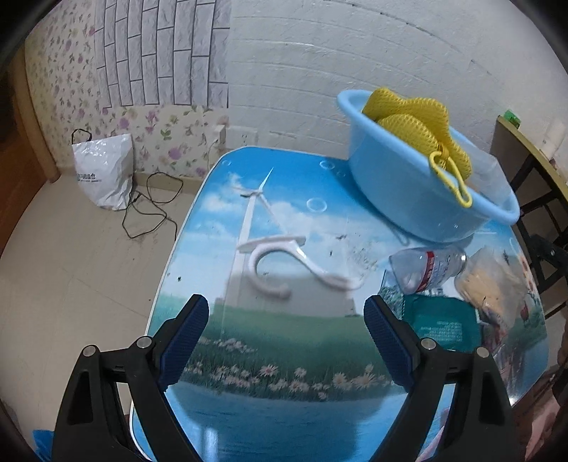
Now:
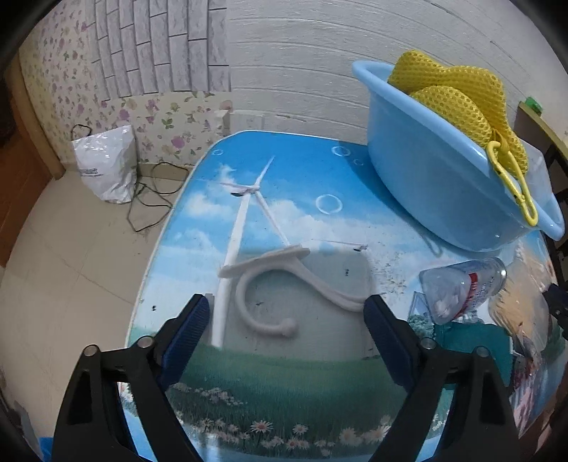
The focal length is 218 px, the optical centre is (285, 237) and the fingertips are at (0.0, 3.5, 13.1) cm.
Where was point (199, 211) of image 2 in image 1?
[215, 208]
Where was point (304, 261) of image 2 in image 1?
[298, 244]
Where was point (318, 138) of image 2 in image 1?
[308, 154]
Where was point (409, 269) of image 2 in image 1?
[381, 253]
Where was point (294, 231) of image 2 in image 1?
[290, 224]
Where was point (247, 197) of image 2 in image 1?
[253, 198]
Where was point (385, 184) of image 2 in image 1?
[362, 191]
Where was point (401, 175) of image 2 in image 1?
[372, 182]
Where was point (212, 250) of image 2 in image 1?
[228, 235]
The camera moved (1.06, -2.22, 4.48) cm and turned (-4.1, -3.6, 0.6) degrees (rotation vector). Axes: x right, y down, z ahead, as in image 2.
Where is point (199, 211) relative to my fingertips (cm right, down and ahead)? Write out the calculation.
In image 1: (215, 208)
Lens distortion: small
With the camera's turn undone = (215, 208) rotated by (4.1, 3.6, -0.6) degrees = (229, 193)
Shift in x = 229 - 199 = 30 px
Pixels from centre = 229 - 285 = -56 px
Depth = (focal length · move right - pixels from centre · move ahead) / shift = (218 · 1.06 - (-56) · 4.48) / 30 = (231.08 - (-250.88)) / 30 = 481.96 / 30 = 16.1 cm
Right of the camera ≈ -6.7 cm
Down from the camera ≈ -2.0 cm
Offset = (right, down, depth) - fingertips = (-6.7, -2.0, 16.1) - (0.0, 3.5, 13.1) = (-6.7, -5.5, 3.0) cm
Would closing now pinch that exact spot? no
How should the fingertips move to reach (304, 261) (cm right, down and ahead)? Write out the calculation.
In image 1: (298, 244)
Lens distortion: small
With the camera's turn undone = (298, 244) rotated by (4.1, 3.6, -0.6) degrees = (312, 228)
Shift in y = 228 - 261 = -33 px
Pixels from centre = 228 - 237 = -9 px
Depth = (focal length · move down - pixels from centre · move ahead) / shift = (218 · (-2.22) - (-9) · 4.48) / (-33) = (-483.96 - (-40.32)) / (-33) = -443.64 / (-33) = 13.4 cm
Right of the camera = (x - centre x) · depth / focal length = (304 - 285) · 13.4 / 218 = 1.2 cm
Down from the camera = (y - centre y) · depth / focal length = (261 - 237) · 13.4 / 218 = 1.5 cm
Offset = (right, down, depth) - fingertips = (1.2, 1.5, 13.4) - (0.0, 3.5, 13.1) = (1.2, -2.0, 0.3) cm
Would closing now pinch that exact spot? maybe
